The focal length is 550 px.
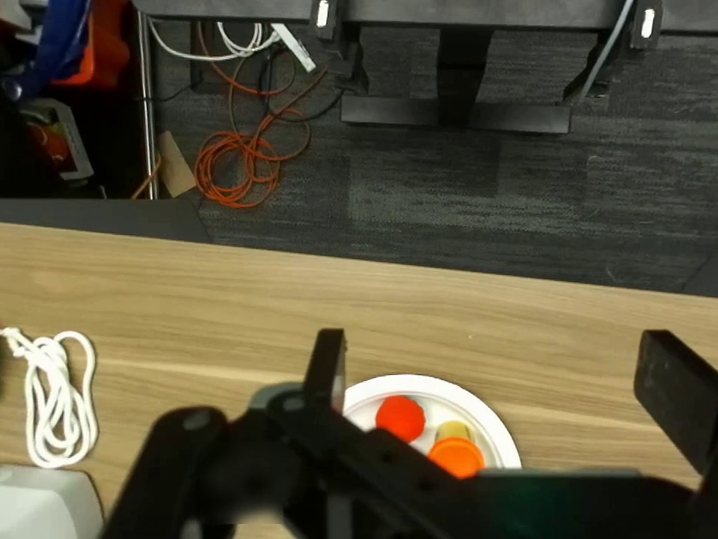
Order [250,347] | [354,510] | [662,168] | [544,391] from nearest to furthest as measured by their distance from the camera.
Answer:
1. [354,510]
2. [544,391]
3. [250,347]
4. [662,168]

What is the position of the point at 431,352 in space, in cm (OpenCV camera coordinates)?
(6.9, 8.0, 51.9)

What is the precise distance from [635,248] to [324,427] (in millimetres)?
1589

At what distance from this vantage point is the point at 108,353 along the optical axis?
0.568 metres

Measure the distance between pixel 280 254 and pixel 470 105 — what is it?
3.031 feet

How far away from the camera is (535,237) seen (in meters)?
1.534

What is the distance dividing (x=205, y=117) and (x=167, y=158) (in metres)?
0.165

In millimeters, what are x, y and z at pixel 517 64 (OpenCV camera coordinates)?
(431, -560, 1475)

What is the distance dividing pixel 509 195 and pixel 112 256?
1200 mm

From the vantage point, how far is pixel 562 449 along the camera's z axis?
1.681 feet

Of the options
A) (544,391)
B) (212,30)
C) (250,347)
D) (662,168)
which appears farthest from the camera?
(212,30)

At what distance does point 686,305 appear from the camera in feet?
1.571

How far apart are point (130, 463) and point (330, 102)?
1.220 m

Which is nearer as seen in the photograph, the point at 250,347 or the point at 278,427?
the point at 278,427

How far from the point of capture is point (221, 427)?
108 millimetres

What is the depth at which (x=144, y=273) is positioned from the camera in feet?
1.811

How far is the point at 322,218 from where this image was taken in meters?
1.632

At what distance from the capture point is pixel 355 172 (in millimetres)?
1598

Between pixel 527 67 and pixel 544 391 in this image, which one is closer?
pixel 544 391

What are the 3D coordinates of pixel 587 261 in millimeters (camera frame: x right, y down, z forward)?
(646, -22, 1517)

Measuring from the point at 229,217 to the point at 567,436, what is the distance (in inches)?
52.82

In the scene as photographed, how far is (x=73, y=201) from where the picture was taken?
117.1 centimetres
